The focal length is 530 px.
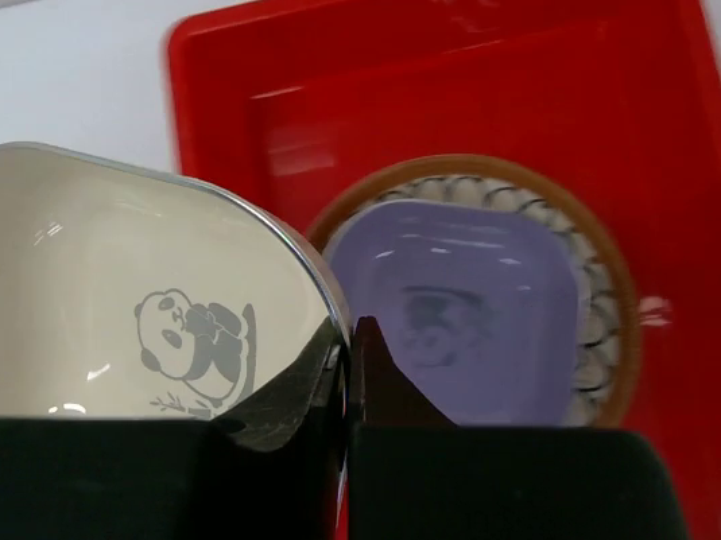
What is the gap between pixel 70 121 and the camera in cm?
39.2

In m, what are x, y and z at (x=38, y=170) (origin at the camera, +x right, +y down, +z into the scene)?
(-0.102, -0.032, 0.168)

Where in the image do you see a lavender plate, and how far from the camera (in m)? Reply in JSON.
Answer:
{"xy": [461, 311], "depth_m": 0.312}

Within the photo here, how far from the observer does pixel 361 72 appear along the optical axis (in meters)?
0.359

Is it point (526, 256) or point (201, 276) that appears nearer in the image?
point (201, 276)

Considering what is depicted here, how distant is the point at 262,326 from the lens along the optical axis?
0.162m

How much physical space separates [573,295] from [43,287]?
0.245m

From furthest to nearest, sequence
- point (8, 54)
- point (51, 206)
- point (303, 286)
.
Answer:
1. point (8, 54)
2. point (51, 206)
3. point (303, 286)

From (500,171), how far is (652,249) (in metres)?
0.111

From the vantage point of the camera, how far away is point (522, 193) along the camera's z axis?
1.020 ft

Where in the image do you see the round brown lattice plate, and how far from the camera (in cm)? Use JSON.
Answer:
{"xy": [609, 306], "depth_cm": 29.9}

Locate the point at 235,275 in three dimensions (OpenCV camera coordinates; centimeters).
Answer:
(-3.8, 0.2, 16.3)

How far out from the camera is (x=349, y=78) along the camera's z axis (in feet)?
1.186

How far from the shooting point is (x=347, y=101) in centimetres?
36.2

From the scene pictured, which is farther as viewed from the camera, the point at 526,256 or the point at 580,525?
the point at 526,256

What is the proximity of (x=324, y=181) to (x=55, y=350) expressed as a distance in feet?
0.685

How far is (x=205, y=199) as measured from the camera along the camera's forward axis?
16.1 cm

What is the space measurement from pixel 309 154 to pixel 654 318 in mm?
246

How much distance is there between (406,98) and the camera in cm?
35.6
